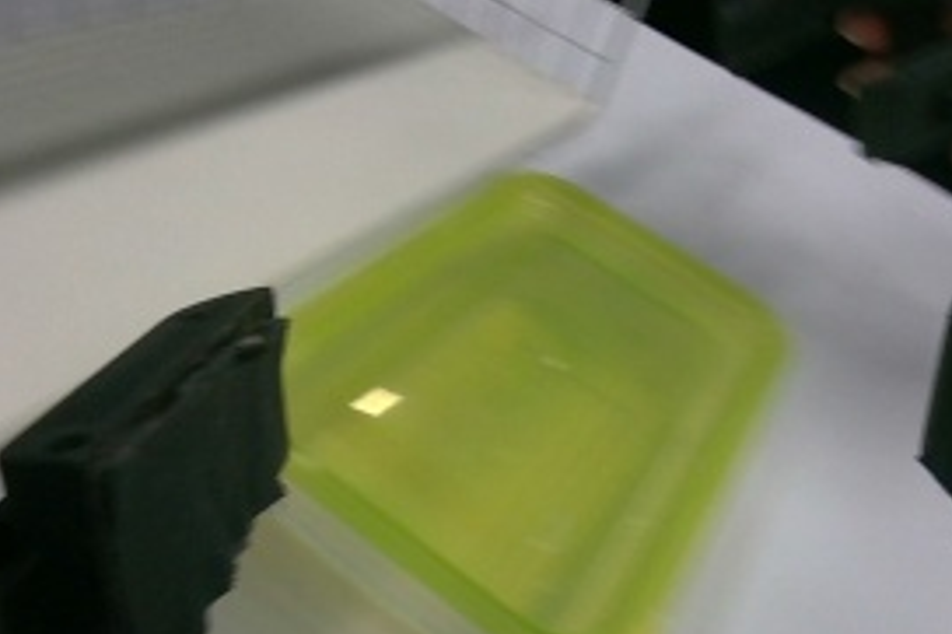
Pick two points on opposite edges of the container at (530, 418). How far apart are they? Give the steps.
Physical size: about 11.2 cm
Edge pixels: (308, 301), (710, 521)
Size in pixels = sqrt((710 - 308)^2 + (521 - 301)^2) = 458 px
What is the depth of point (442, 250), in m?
0.229
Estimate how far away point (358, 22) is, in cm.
38.1
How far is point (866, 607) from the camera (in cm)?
23.3
